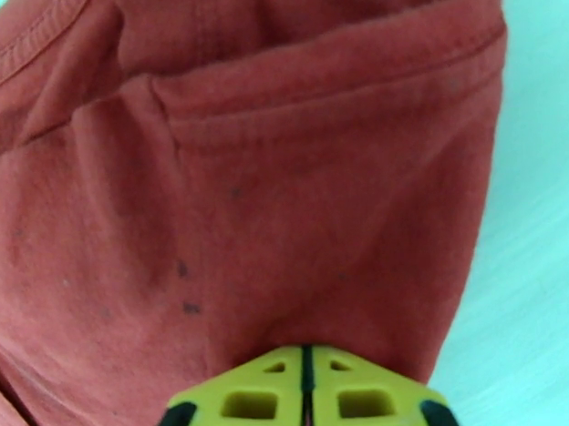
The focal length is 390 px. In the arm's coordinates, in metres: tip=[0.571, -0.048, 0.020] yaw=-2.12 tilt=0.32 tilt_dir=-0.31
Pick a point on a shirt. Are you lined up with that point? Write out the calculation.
Shirt: at (271, 163)
Going straight down, the gripper lands at: (325, 357)
Offset right in the picture ≈ -0.010 m
Offset up in the picture ≈ 0.051 m
Picture right, in the arm's axes = (cos(yaw), sin(yaw)) = (cos(-2.12), sin(-2.12)) = (-0.522, -0.853)
Picture up, in the arm's axes = (-sin(yaw), cos(yaw)) = (0.853, -0.522)
Move = offset right × picture right + offset up × picture up = -0.010 × (-0.522, -0.853) + 0.051 × (0.853, -0.522) = (0.049, -0.018) m
Goal = tip + move = (0.571, -0.048) + (0.049, -0.018) = (0.620, -0.066) m
Distance to move = √(0.049² + (-0.018)²) = 0.052 m
Lined up (within 0.02 m)? 0.052 ≥ 0.02, so no
